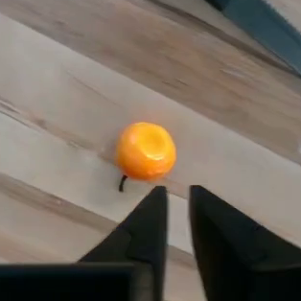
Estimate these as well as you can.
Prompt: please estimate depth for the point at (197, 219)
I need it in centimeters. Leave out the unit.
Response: 9.2

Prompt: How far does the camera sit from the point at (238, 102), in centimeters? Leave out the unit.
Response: 17.2

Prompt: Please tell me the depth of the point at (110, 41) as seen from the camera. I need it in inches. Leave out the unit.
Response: 6.4

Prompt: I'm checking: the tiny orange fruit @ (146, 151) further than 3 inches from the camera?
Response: yep

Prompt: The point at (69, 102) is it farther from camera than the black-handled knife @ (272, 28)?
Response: yep

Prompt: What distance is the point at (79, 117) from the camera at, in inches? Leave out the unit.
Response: 7.0

